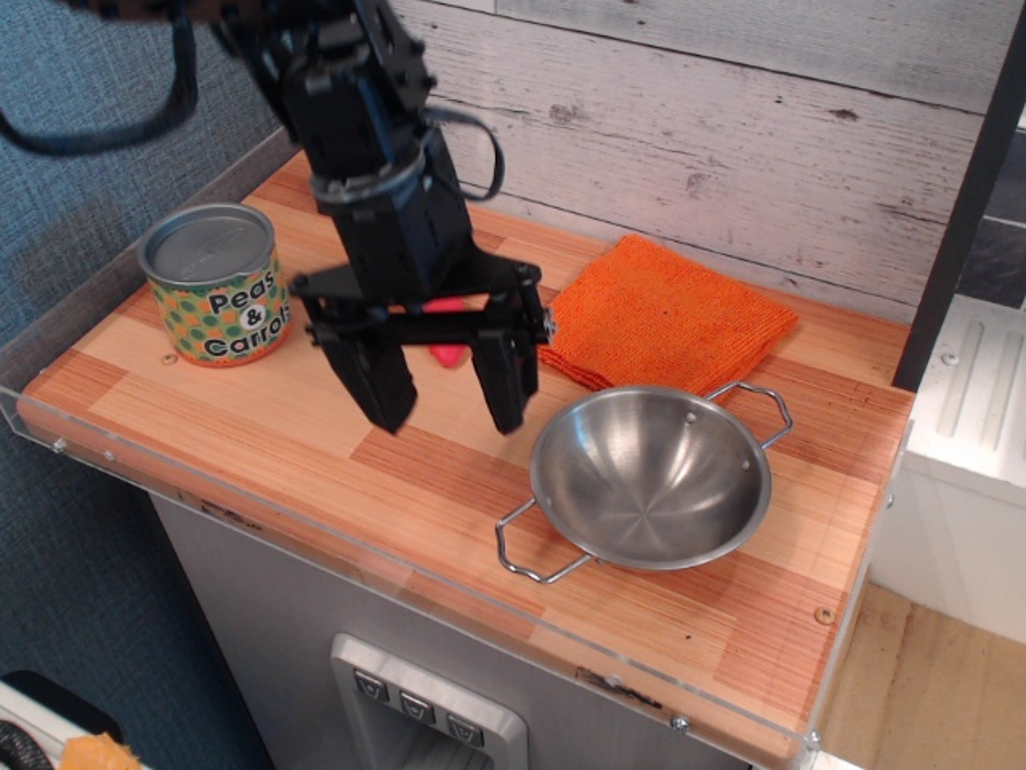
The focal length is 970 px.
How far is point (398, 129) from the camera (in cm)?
32.1
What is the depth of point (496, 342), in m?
0.343
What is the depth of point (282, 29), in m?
0.287
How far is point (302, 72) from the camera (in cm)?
31.4
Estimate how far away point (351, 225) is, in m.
0.333
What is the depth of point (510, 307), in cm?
34.6
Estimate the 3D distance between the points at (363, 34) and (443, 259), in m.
0.081
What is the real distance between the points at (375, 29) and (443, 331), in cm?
11.2
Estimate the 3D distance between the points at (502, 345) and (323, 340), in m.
0.074
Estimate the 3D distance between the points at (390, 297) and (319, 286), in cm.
3.6
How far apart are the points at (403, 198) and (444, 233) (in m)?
0.031
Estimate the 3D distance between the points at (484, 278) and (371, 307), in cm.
6.2
